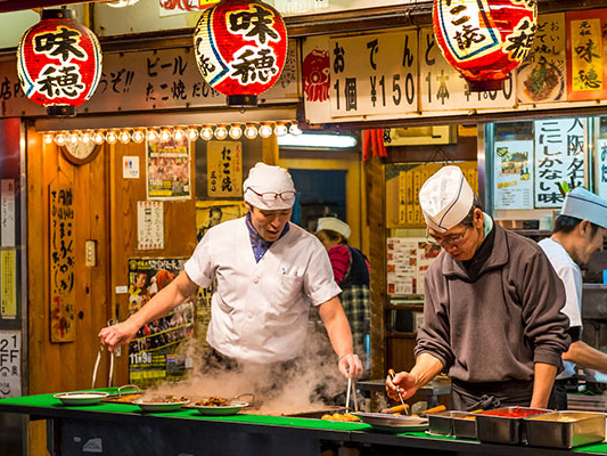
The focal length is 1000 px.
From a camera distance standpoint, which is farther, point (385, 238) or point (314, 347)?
point (385, 238)

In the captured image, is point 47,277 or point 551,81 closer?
point 551,81

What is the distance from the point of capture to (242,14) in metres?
6.39

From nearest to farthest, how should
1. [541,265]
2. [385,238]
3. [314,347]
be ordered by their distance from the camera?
1. [541,265]
2. [314,347]
3. [385,238]

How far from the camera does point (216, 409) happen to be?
5731mm

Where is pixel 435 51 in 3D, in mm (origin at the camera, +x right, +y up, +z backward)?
(966, 1286, -7287)

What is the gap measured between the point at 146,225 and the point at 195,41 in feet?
11.3

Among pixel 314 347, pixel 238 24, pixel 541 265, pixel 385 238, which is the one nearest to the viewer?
pixel 541 265

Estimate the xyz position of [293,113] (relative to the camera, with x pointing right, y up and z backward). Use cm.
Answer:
(-8, 91, -790)

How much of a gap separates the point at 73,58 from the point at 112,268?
3008 mm

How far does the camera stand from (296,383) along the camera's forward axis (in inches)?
278

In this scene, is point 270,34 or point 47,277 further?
point 47,277

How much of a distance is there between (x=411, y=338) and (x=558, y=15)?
455cm

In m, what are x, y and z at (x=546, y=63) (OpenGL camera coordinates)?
(1.70, 1.15, -6.97)

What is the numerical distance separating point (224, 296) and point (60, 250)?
261 centimetres

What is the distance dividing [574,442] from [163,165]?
19.9 ft

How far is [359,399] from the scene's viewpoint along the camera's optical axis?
26.7ft

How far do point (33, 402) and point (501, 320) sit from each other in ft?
10.1

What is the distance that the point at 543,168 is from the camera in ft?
29.0

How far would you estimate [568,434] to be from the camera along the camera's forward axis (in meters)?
4.42

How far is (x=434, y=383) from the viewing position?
834 centimetres

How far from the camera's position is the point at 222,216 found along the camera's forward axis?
395 inches

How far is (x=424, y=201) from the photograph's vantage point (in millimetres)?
5358
